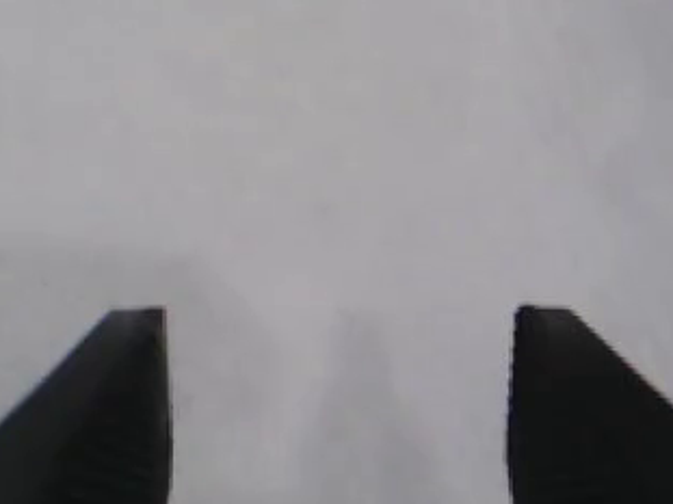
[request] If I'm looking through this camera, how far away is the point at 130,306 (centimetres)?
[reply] 21.1 cm.
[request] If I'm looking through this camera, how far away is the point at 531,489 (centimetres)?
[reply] 11.4 cm.
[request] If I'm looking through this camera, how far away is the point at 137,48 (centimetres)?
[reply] 23.6 cm.
